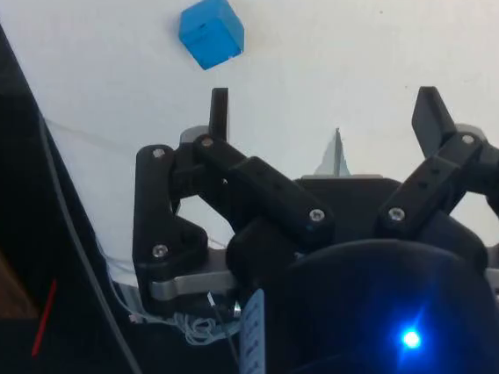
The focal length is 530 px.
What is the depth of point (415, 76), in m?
0.635
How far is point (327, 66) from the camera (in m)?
0.625
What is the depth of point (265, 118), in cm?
68.7
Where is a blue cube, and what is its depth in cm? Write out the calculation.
Pixel: (210, 32)
Edge pixels: (197, 4), (225, 60)
Span in the image = √((225 − 197)² + (60 − 4)²) = 63 px
Actual span ≈ 6.6 cm
Depth = focal length × actual span / span in the image = 530 × 6.6 / 63 = 55.5 cm
